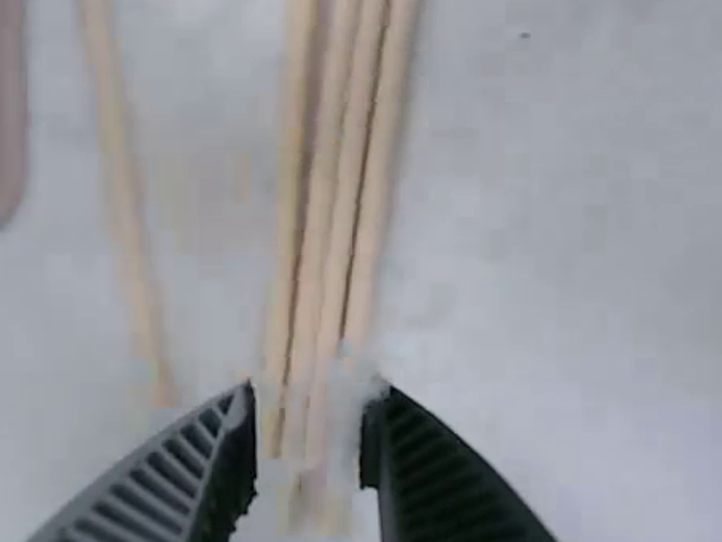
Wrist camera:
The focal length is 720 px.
Input: how far away is the single chopstick near x=118, y=185 from the camera in this shot
Output: 16.6 cm
Input: please estimate depth for the point at x=23, y=435
Output: 18.9 cm
Input: i need the depth for the point at x=617, y=83
Output: 15.1 cm
Input: Find the distance between the point at x=651, y=383 and the camera.
Output: 16.6 cm
Input: What depth would a depth sensor at the camera report for the point at x=238, y=442?
Output: 12.0 cm
Input: Report the depth value at the point at x=494, y=533.
Output: 9.8 cm
Input: Guess how far the point at x=69, y=236 is from the lens.
Output: 17.1 cm
Input: If you stretched a string from the point at x=478, y=365 straight to the single chopstick near x=118, y=185, how long would it be?
Output: 9.3 cm
